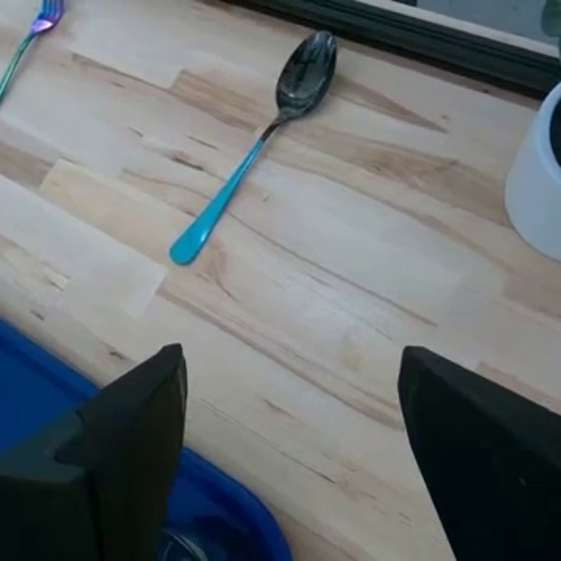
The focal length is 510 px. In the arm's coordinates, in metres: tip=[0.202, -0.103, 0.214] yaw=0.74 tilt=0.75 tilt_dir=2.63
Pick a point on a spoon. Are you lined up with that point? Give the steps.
Spoon: at (307, 75)
Going straight down, the gripper lands at: (370, 436)
Offset right in the image ≈ -0.025 m
Offset up in the image ≈ 0.259 m
Image right, in the arm's axes = (cos(yaw), sin(yaw)) = (cos(0.74), sin(0.74)) = (0.738, 0.674)
Image up, in the arm's axes = (-sin(yaw), cos(yaw)) = (-0.674, 0.738)
Move = offset right × image right + offset up × image up = -0.025 × (0.738, 0.674) + 0.259 × (-0.674, 0.738) = (-0.193, 0.174) m
Goal = tip + move = (0.202, -0.103) + (-0.193, 0.174) = (0.009, 0.071) m
Length of the move = √((-0.193)² + 0.174²) = 0.260 m
Lined up (within 0.02 m)? 0.260 ≥ 0.02, so no
